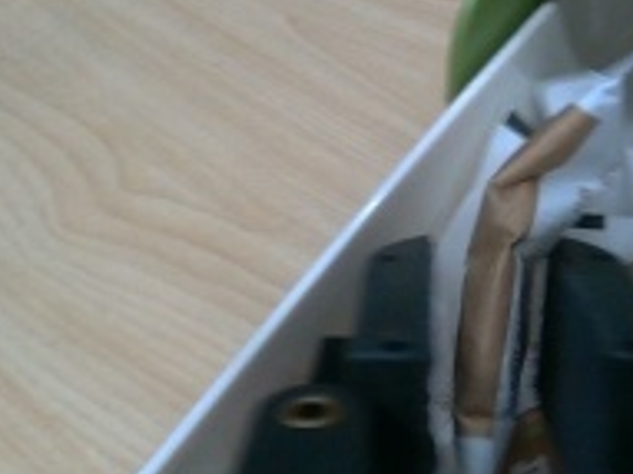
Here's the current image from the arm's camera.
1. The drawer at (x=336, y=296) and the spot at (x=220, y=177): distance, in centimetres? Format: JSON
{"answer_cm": 20}
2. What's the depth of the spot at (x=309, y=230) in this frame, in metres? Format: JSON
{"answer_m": 0.25}
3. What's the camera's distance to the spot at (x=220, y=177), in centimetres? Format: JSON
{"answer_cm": 28}
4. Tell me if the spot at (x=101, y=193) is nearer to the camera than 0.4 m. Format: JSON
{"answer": true}
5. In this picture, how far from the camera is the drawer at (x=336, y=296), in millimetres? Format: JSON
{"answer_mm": 86}
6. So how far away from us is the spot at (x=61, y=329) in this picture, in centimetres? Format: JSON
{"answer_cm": 25}
